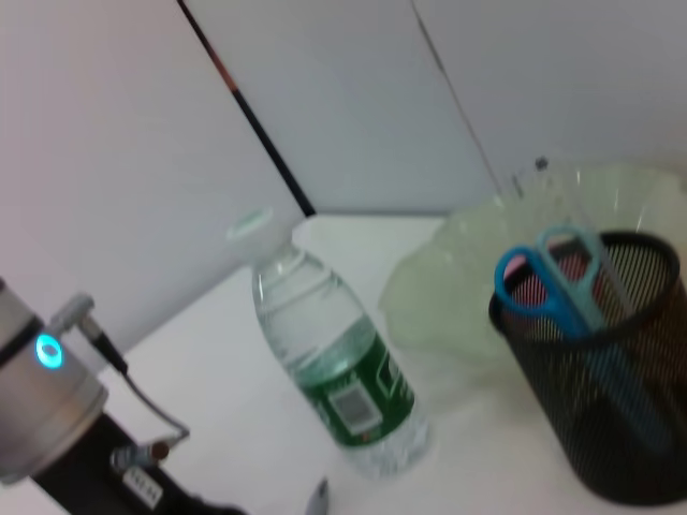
Judging by the image, how wide do you think the upright bottle @ (335, 370) is? (in centimetres) Format: JSON
Answer: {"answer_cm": 5.7}
please estimate depth for the pen holder @ (601, 366)
(in centimetres) Format: JSON
Answer: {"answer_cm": 26.8}
Checking: how far is the plate @ (462, 269) from my camera right now? (in centimetres) Format: JSON
Answer: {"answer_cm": 52.2}
How long is the upright bottle @ (335, 370) in reality? (in centimetres) Format: JSON
Answer: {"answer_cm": 17.8}
Estimate the true distance between the pen holder @ (601, 366) and the upright bottle @ (335, 370). (in centimetres) Format: JSON
Answer: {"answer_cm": 14.8}
Give me the range from the camera to the upright bottle @ (335, 370). (in centimetres) Format: JSON
Answer: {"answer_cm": 36.3}
